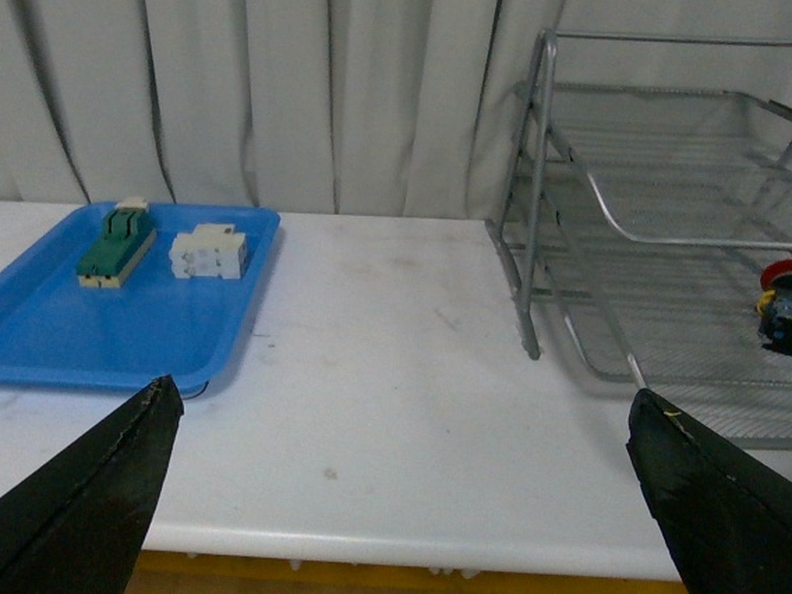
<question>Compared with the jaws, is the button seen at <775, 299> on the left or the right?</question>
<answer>Right</answer>
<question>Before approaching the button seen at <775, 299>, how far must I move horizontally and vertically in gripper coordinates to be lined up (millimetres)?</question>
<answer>282 mm right / 135 mm down</answer>
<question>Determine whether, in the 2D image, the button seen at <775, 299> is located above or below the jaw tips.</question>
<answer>Above</answer>
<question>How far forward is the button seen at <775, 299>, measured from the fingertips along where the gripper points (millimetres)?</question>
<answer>~234 mm</answer>
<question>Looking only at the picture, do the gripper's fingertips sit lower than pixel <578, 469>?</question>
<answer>No</answer>
